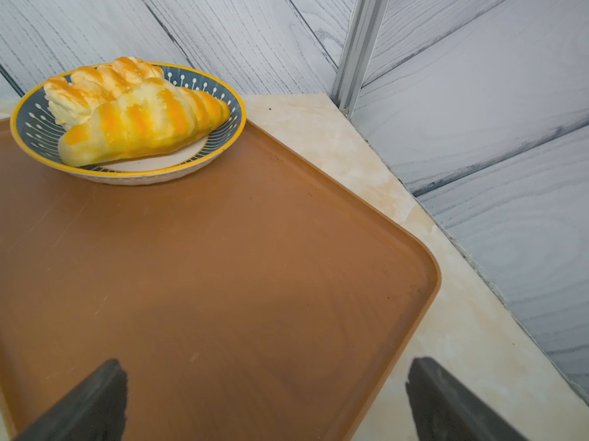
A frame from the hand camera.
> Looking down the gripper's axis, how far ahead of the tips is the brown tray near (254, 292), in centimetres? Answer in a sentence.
The forward offset of the brown tray near (254, 292) from the gripper's fingertips along the approach axis is 9.3 cm.
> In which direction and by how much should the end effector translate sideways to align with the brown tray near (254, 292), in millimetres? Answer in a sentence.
To line the gripper up with the brown tray near (254, 292), it needs to move 12 mm to the left.
